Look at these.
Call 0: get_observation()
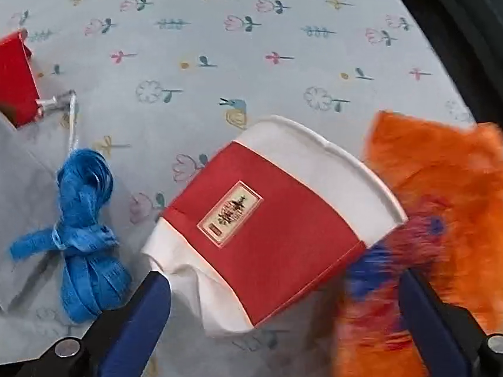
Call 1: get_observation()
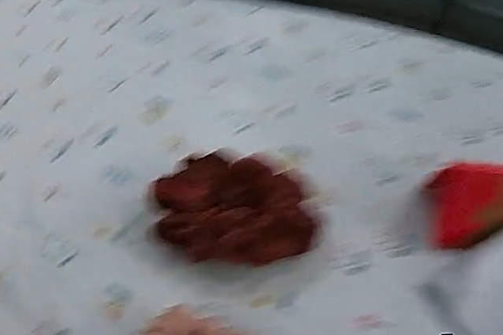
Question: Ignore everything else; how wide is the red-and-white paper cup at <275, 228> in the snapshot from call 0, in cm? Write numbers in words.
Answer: seven centimetres

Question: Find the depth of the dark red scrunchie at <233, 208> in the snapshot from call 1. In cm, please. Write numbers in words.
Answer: twenty-five centimetres

